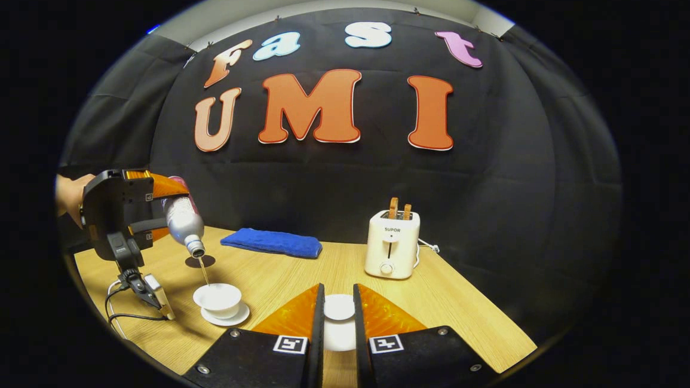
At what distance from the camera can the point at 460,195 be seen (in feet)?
1.850

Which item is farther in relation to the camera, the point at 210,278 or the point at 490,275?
the point at 490,275

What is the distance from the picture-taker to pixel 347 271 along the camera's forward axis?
473 millimetres

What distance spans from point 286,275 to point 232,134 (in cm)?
64.9

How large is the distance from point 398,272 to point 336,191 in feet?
1.186

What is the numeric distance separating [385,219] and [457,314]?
29.3 centimetres

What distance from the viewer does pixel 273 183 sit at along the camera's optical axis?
0.672 meters

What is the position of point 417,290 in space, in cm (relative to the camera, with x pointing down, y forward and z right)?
(24.1, 35.6, 16.5)

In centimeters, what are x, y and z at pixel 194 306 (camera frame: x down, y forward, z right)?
(24.4, 21.8, -29.1)

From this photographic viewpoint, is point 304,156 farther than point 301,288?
Yes

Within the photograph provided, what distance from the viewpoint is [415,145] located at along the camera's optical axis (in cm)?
56.5

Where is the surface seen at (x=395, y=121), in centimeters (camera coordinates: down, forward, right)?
(-26.8, 56.4, 16.4)

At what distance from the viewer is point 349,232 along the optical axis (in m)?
0.673

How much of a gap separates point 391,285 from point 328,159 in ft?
1.545

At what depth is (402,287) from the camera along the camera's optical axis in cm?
37.3

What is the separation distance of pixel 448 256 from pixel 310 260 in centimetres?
50.0

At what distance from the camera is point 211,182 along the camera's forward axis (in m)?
0.704

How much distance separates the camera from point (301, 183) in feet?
2.161

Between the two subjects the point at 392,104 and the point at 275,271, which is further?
the point at 392,104

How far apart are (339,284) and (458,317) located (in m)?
0.281

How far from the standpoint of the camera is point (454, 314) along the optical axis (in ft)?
0.795
